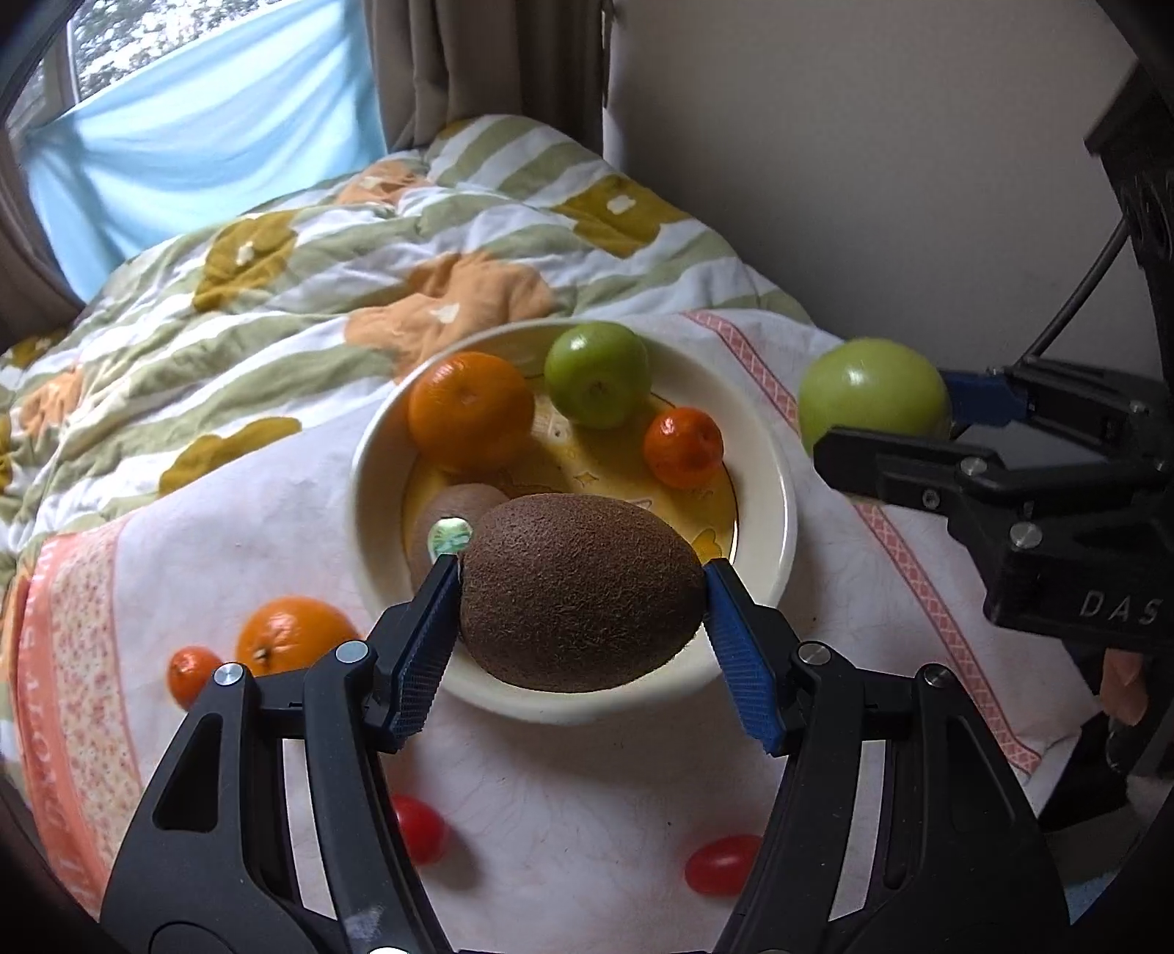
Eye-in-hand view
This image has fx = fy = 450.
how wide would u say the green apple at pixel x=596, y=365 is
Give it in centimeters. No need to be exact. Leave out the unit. 5
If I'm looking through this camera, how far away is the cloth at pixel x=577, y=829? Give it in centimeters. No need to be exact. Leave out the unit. 13
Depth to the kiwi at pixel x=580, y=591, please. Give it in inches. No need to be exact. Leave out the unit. 4
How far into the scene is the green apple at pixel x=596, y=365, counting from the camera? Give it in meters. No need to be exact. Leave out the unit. 0.20
